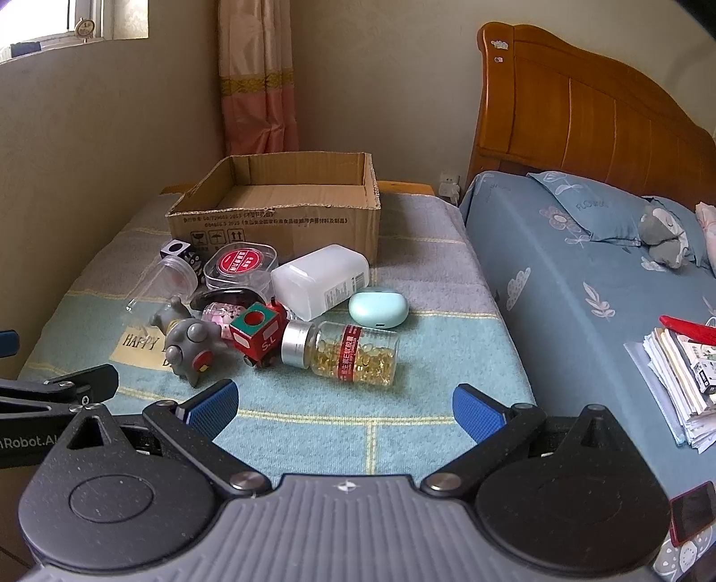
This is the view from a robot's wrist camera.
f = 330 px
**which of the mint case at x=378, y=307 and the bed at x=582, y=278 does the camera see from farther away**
The bed.

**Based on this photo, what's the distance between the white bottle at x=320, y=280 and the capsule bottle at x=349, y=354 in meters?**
0.089 m.

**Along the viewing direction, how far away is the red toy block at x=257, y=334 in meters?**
0.260 m.

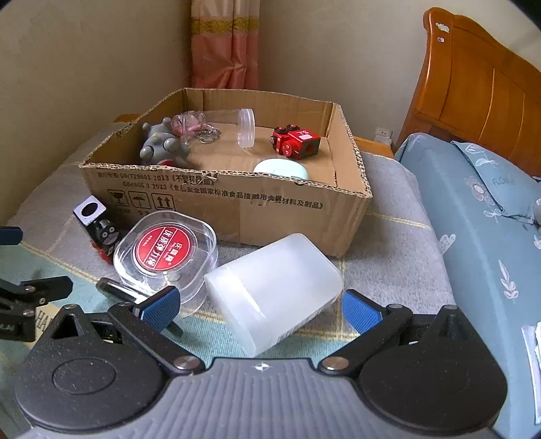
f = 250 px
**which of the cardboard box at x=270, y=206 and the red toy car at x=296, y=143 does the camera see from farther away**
The red toy car.

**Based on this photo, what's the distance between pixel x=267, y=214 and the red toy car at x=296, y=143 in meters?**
0.151 m.

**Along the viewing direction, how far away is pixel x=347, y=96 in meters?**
0.998 m.

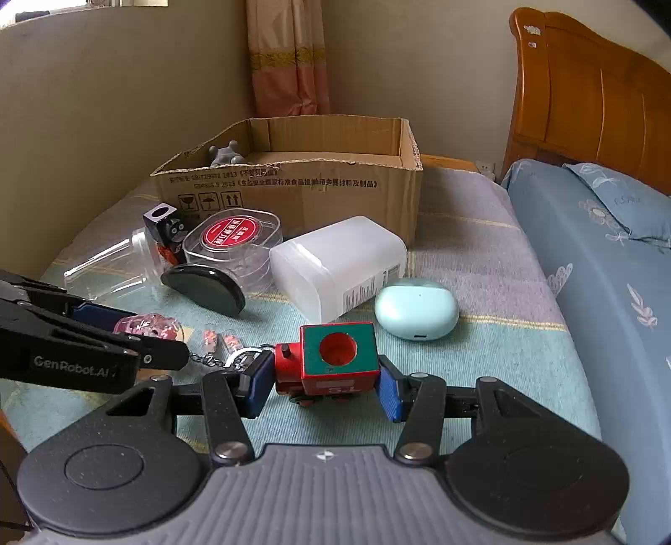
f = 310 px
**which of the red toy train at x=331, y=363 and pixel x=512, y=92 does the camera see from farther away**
Pixel x=512, y=92.

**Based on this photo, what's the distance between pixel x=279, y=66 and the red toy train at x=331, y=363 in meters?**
0.921 m.

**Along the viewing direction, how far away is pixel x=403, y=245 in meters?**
0.224 m.

